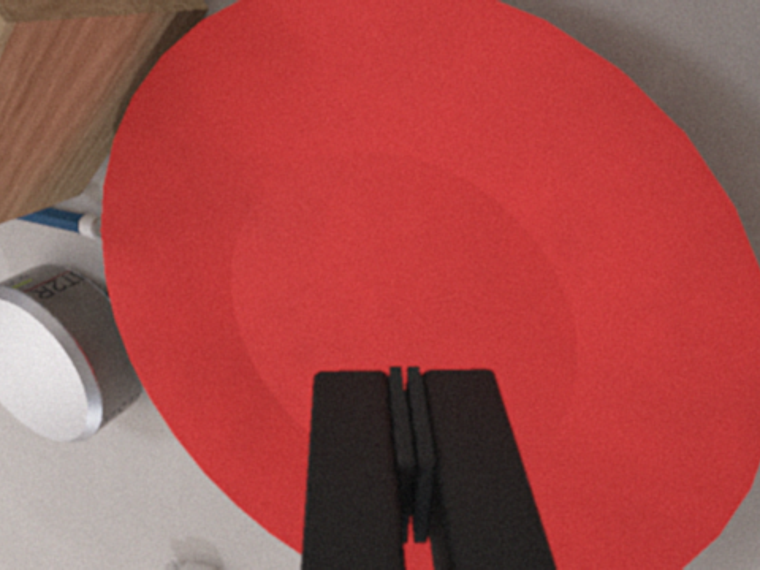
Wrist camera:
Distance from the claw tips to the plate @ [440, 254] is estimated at 9 centimetres.
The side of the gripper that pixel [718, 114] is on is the right.
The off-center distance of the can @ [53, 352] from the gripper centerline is 14 centimetres left.
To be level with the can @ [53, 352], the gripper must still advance 13 centimetres.
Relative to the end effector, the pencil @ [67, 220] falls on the left.
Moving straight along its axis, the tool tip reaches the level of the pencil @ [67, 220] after 16 centimetres.
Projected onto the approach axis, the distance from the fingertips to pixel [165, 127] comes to 12 centimetres.
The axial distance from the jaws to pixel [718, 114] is 6 centimetres.
